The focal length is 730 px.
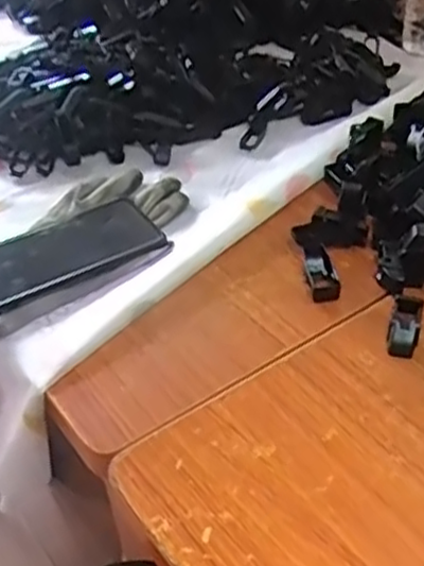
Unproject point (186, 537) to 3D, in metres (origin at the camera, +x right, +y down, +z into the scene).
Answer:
(-0.015, 0.149, 0.426)

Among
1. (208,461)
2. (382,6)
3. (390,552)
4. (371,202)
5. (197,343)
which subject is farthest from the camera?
(382,6)

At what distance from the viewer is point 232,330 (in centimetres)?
54.6

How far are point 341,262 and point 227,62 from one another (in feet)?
1.213

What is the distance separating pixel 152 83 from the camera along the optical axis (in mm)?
775

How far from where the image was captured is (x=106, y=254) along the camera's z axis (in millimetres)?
606

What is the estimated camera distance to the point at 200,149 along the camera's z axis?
74.8 centimetres

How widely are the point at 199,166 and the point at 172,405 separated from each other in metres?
0.303

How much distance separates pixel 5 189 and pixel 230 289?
0.268m

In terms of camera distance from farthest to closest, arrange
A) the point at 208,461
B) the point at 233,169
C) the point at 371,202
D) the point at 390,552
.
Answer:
the point at 233,169 → the point at 371,202 → the point at 208,461 → the point at 390,552

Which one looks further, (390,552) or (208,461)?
(208,461)

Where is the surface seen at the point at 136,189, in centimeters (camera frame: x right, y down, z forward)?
(-7.0, -8.6, 68.0)

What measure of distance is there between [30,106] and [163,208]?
0.686ft

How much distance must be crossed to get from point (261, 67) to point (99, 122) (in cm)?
22.9

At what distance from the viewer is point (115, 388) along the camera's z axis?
512 mm

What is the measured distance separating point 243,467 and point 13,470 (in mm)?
190

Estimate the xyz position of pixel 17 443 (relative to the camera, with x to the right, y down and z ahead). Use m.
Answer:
(-0.139, 0.115, 0.528)

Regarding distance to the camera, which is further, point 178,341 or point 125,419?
point 178,341

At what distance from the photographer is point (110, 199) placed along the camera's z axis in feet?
2.148

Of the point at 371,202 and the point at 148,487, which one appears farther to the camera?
the point at 371,202

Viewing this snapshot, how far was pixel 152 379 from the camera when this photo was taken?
0.515 m

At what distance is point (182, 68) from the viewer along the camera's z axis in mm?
804

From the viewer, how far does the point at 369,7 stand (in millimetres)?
988
